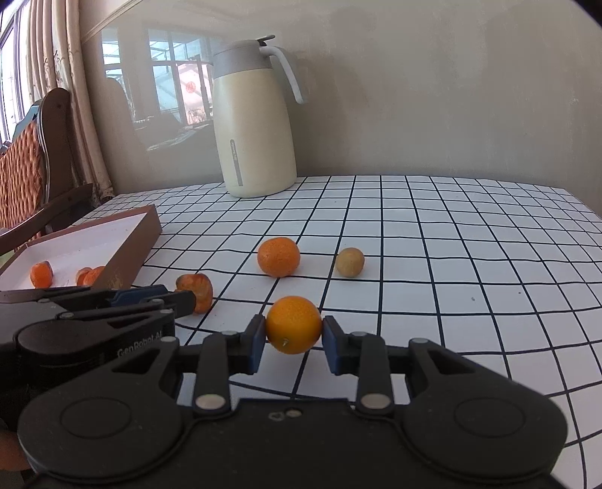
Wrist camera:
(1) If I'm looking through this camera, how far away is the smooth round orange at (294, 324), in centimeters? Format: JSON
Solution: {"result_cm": 13.3}
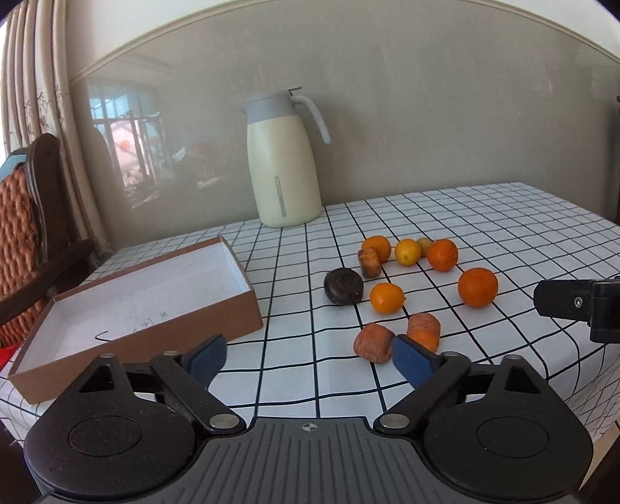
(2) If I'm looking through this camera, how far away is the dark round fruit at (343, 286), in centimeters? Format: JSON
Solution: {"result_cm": 29.8}
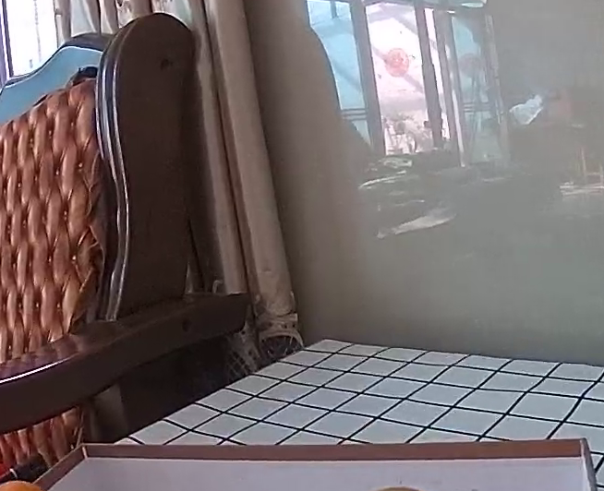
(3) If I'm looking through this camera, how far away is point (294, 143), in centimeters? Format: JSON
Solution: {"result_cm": 80.1}
